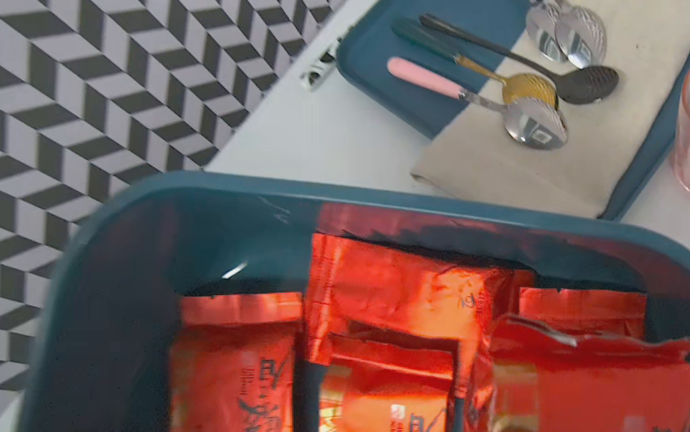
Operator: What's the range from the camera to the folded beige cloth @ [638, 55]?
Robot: 0.318 metres.
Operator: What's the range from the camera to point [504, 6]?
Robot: 0.406 metres.
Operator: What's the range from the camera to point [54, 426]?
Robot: 0.199 metres.
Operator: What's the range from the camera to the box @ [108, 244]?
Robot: 0.203 metres.
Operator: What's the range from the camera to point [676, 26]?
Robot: 0.311 metres.
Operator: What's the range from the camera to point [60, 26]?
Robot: 0.425 metres.
